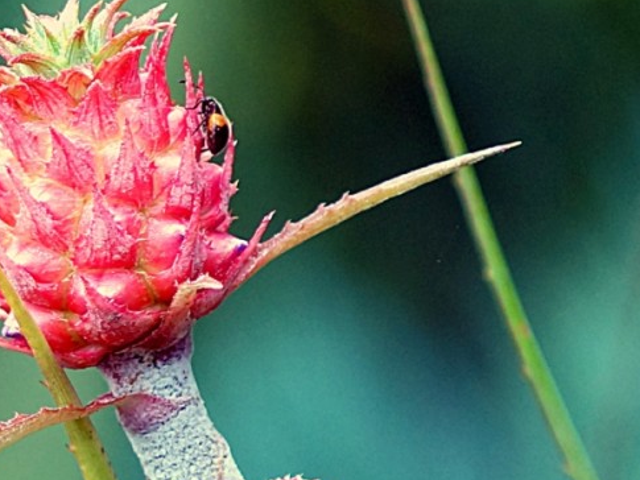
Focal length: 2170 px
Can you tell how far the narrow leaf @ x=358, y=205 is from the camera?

About 305 millimeters.

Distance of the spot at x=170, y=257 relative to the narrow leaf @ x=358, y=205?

About 28 millimeters.

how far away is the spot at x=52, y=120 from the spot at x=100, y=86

About 8 millimeters.

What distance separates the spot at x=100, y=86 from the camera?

About 311 millimeters.

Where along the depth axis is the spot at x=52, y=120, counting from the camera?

About 310 millimeters.

